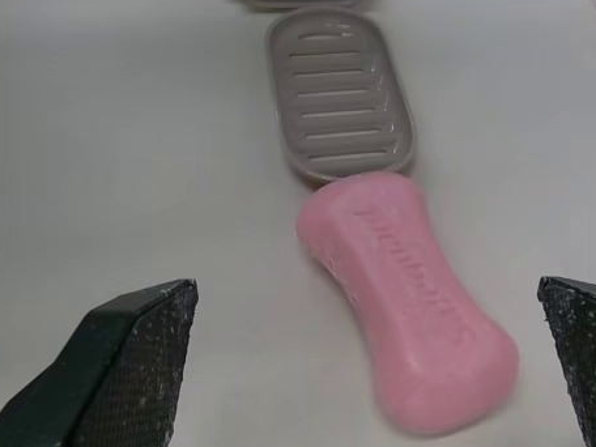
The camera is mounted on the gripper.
Q: Calculate the distance from the oval grey plastic soap tray at (341,93) to the pink waisted soap bar at (409,301). Report lengths in m. Number only.
A: 0.11
Q: Does the pink waisted soap bar at (409,301) or the oval grey plastic soap tray at (341,93) sit farther from the camera?
A: oval grey plastic soap tray
Q: From the camera, how far is the spot at (387,89) in m? Number only.
A: 0.22
